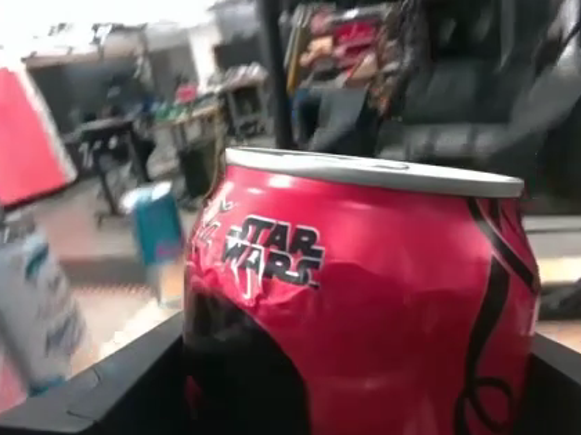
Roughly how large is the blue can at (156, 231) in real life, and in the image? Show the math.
Physical size ~ 7.9 cm
Opposite edges: (144, 187), (165, 263)
Size in the image = sqrt((165 - 144)**2 + (263 - 187)**2) = 79 px
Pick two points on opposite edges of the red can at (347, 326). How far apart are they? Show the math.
Physical size ~ 5.8 cm
Opposite edges: (186, 321), (531, 332)
Size in the image = sqrt((531 - 186)**2 + (332 - 321)**2) = 345 px
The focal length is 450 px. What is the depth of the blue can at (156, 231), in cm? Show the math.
Depth = focal length * physical size / size in the image = 450 * 7.9 / 79 = 45.0 cm
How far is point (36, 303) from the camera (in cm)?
31.1
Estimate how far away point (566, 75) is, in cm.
18.2
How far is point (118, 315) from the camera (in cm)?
265.5
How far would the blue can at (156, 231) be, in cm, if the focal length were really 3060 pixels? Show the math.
Depth = focal length * physical size / size in the image = 3060 * 7.9 / 79 = 306.0 cm
